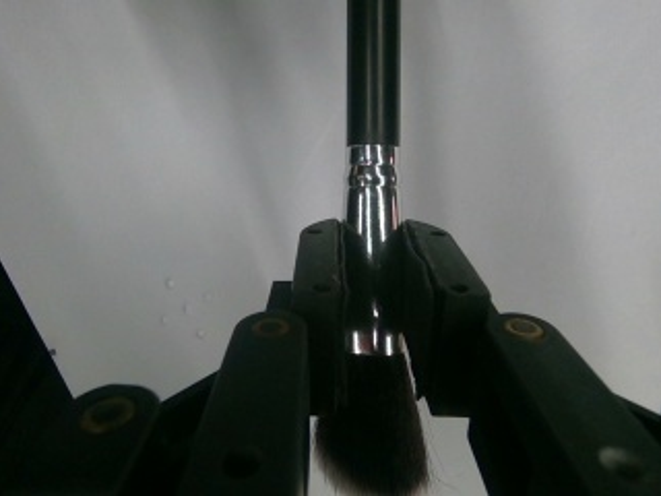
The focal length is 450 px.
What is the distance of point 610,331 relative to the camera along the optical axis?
0.596 ft

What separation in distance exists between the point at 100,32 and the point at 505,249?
0.551ft

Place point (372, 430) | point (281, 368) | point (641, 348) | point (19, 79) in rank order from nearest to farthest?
point (281, 368)
point (372, 430)
point (19, 79)
point (641, 348)

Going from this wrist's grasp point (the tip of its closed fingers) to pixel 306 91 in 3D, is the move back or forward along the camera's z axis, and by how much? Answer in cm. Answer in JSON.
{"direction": "forward", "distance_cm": 5.0}

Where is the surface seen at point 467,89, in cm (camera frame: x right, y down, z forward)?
(5.1, -5.8, 16.5)

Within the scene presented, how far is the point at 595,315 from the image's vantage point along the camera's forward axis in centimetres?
18.0

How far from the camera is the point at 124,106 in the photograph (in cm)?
16.1

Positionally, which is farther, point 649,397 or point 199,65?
point 649,397

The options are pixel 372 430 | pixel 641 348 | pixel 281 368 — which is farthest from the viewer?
pixel 641 348

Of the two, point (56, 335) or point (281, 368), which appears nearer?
point (281, 368)

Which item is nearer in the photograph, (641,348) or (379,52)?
(379,52)

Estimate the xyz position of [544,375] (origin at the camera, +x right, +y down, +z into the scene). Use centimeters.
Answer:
(2.9, 1.7, 6.1)

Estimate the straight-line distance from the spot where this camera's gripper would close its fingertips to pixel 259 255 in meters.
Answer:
0.070

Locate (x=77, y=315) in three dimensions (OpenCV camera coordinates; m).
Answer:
(-0.097, 0.026, 0.172)

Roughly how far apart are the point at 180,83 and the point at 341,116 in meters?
0.059

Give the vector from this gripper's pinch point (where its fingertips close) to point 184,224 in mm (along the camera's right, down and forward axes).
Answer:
(-65, -15, 56)

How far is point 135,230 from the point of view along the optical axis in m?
0.168

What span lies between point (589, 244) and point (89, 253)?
0.193 metres

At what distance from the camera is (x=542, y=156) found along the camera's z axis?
17.0 centimetres

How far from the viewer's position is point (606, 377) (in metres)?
0.185

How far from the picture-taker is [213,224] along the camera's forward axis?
16.9 centimetres

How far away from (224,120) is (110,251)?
2.55 inches

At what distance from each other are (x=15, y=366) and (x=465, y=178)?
260 millimetres

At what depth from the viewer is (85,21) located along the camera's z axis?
156 mm

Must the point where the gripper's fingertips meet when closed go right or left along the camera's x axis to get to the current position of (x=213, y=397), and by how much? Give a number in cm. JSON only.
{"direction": "left", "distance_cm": 2.5}

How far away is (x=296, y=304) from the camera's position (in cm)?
7.6
